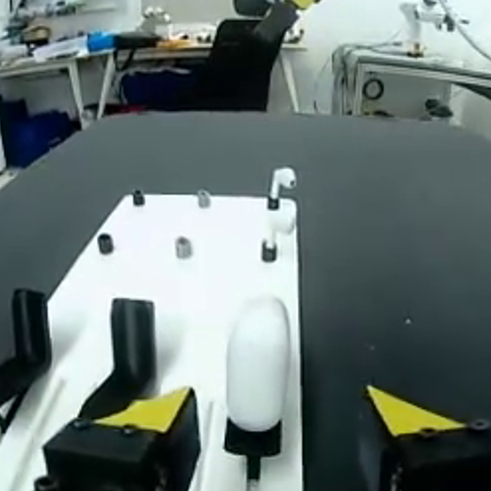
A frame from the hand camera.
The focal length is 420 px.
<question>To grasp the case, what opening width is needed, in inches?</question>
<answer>0.9 inches</answer>
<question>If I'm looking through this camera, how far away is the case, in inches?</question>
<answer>5.6 inches</answer>
